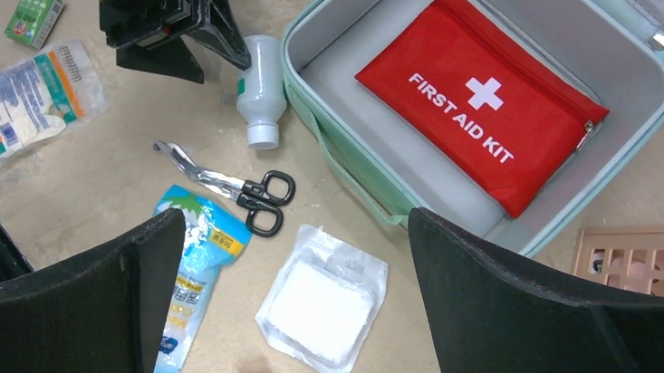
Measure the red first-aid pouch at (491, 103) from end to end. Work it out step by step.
True span ≈ 18.7 cm
Endpoints: (406, 28), (561, 164)
Span in pixels = √((561 - 406)² + (164 - 28)²) = 206 px
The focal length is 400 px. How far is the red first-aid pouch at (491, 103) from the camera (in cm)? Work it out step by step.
Distance from the camera = focal length · true span / span in pixels = 400 · 18.7 / 206 = 36.3 cm
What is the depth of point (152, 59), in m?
0.325
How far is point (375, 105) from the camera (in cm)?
37.8
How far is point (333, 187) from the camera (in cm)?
37.6
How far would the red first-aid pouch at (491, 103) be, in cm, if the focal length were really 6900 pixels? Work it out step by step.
Distance from the camera = focal length · true span / span in pixels = 6900 · 18.7 / 206 = 626.4 cm
